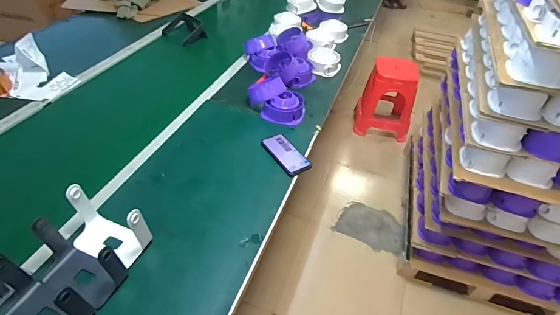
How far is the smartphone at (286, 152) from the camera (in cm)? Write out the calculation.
Edge pixels: (270, 136), (302, 172)
Real size across the line of sight ≈ 13.6 cm
Apparent size = √((302 − 270)² + (172 − 136)²) = 48 px
Focal length ≈ 340 px
Depth = focal length × real size / apparent size = 340 × 13.6 / 48 = 96.3 cm
